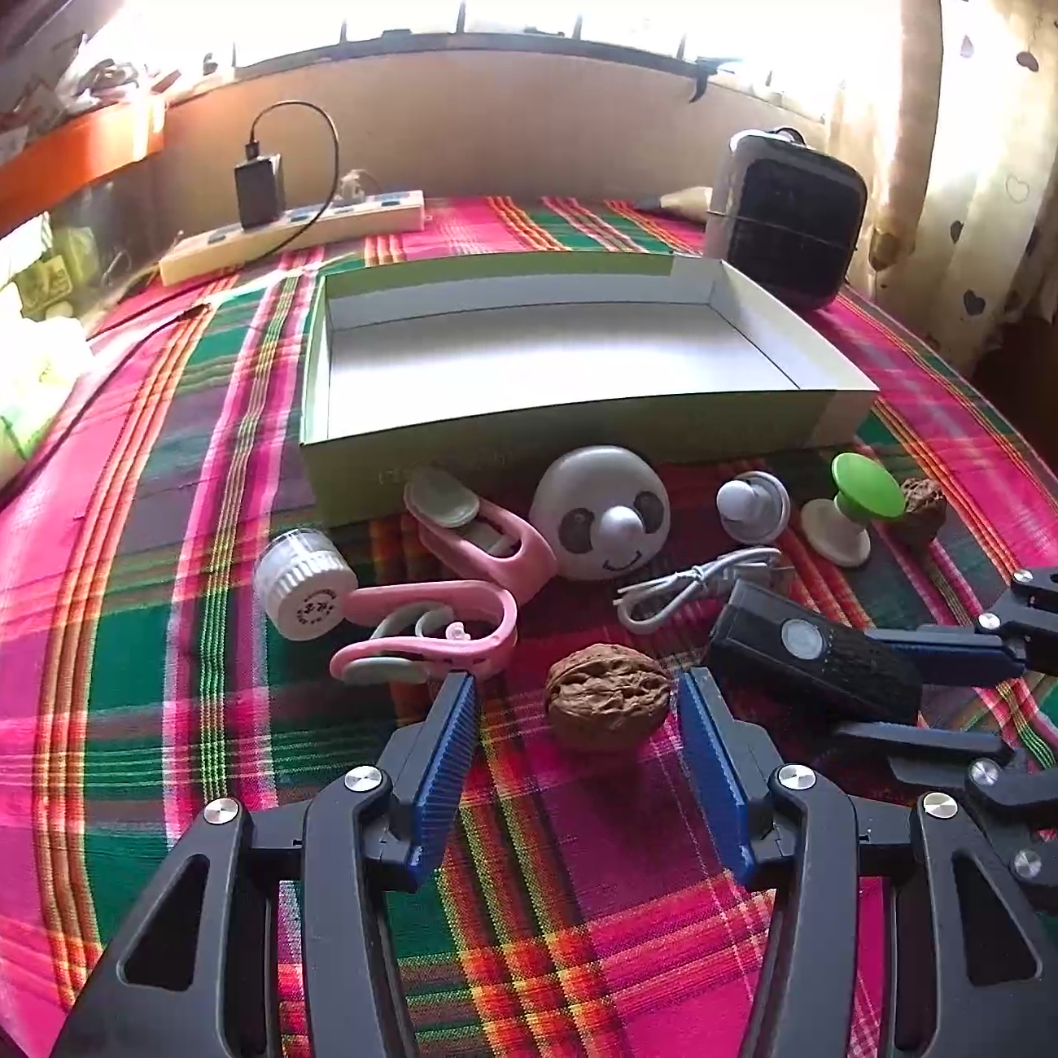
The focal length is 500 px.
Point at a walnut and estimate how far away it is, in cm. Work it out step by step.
Pixel: (607, 705)
Endpoints: (544, 699), (671, 699)
Apparent span = 671 - 544 = 127 px
Actual span ~ 3.0 cm
Depth = focal length * actual span / apparent span = 500 * 3.0 / 127 = 11.8 cm
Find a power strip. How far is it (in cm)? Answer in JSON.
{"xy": [294, 237], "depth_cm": 30.5}
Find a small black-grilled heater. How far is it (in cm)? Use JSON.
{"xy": [790, 220], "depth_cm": 27.5}
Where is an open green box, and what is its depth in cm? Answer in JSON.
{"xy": [579, 424], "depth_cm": 15.6}
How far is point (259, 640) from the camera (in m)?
0.125
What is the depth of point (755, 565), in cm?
15.0
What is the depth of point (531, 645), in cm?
13.8
